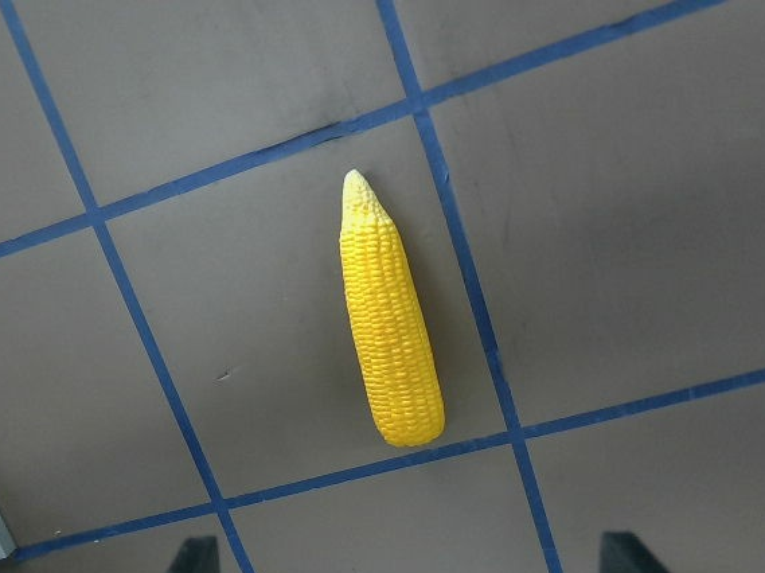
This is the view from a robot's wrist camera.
Q: Grasp planning: width of the corn?
A: 0.044 m
Q: how long the corn is?
A: 0.180 m
